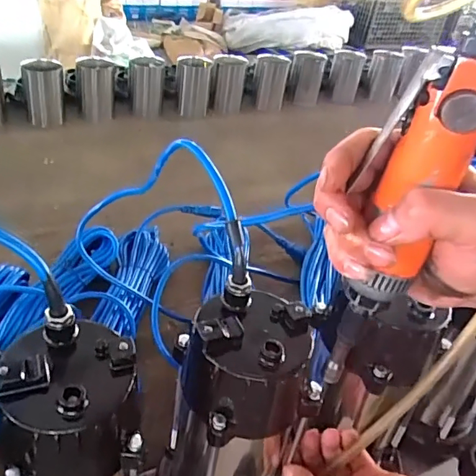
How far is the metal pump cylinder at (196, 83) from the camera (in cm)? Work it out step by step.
Opposite edges: (194, 56), (189, 118)
Physical size ≈ 16.3 cm
Apparent size = √((194 − 189)² + (118 − 56)²) = 62 px
Focal length ≈ 480 px
Depth = focal length × physical size / apparent size = 480 × 16.3 / 62 = 126.2 cm
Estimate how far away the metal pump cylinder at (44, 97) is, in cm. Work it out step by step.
Opposite edges: (40, 58), (47, 127)
Physical size ≈ 16.2 cm
Apparent size = √((47 − 40)² + (127 − 58)²) = 69 px
Depth = focal length × physical size / apparent size = 480 × 16.2 / 69 = 112.7 cm
